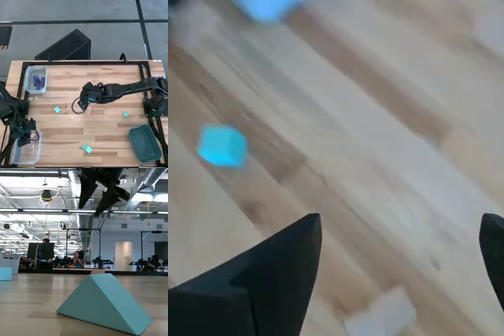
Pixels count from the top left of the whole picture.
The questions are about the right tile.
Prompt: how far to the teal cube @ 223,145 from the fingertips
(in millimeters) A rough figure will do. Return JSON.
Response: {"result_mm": 244}

